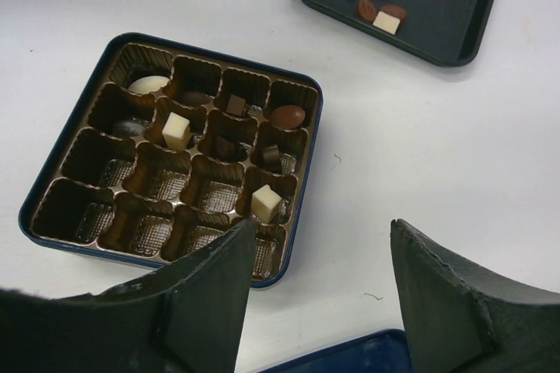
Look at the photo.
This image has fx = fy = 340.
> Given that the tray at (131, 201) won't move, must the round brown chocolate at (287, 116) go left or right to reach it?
Left
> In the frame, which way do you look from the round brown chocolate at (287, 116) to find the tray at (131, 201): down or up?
Down
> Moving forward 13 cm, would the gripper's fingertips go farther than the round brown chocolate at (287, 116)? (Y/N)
N
